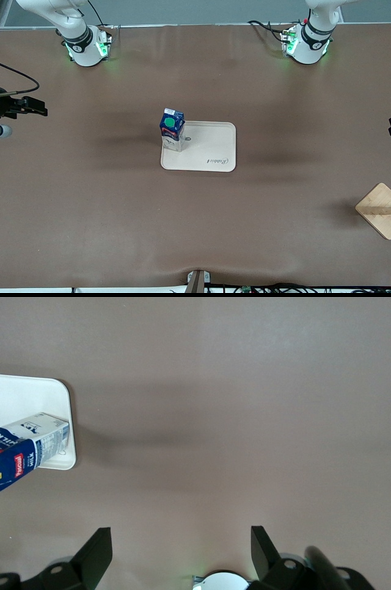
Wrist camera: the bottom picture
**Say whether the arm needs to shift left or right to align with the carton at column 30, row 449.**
left

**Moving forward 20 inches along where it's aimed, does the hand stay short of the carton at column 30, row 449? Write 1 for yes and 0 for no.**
0

